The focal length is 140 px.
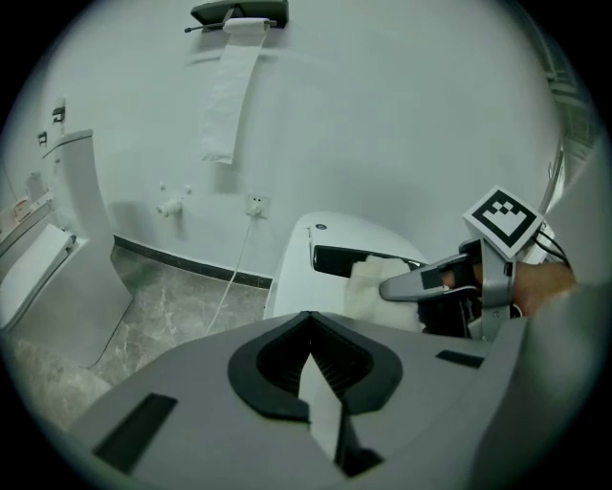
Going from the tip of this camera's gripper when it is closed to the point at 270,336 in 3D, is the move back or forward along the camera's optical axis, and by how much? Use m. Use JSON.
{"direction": "back", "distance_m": 0.038}

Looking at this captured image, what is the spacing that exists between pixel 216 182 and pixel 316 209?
0.355 metres

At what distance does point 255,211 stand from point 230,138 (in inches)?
9.51

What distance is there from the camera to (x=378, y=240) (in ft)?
0.944

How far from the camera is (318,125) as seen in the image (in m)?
0.340

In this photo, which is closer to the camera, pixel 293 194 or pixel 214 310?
pixel 293 194

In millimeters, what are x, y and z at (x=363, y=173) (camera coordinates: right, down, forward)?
(181, -224, 416)

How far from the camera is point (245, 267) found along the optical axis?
2.082ft

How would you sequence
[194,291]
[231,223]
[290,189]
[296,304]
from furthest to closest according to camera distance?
1. [194,291]
2. [231,223]
3. [290,189]
4. [296,304]

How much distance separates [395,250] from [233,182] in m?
0.501

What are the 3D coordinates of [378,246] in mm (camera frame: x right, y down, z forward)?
(138, 5, 263)

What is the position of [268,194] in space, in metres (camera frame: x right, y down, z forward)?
(-0.128, -0.162, 0.453)

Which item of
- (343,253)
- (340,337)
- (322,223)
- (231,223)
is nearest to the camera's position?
(340,337)

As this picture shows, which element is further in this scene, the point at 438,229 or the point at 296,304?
the point at 438,229

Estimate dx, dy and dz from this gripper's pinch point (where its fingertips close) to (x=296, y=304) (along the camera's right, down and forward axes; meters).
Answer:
(-0.020, 0.019, 0.054)

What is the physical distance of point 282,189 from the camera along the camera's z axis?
44.5 cm

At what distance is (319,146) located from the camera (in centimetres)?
37.5

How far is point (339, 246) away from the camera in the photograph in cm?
22.9

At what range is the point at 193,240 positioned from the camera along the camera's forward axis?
55.1 centimetres

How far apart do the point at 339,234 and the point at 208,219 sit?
510 millimetres

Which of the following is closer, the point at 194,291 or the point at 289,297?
the point at 289,297

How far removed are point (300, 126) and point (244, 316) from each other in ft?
2.417

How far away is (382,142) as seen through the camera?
1.175ft

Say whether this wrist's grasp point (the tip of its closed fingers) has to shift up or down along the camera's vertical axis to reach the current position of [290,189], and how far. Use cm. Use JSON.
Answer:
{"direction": "up", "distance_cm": 23.0}

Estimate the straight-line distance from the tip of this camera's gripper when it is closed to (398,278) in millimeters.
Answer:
103

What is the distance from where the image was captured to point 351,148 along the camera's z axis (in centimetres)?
37.5

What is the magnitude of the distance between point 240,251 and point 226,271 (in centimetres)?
16.3
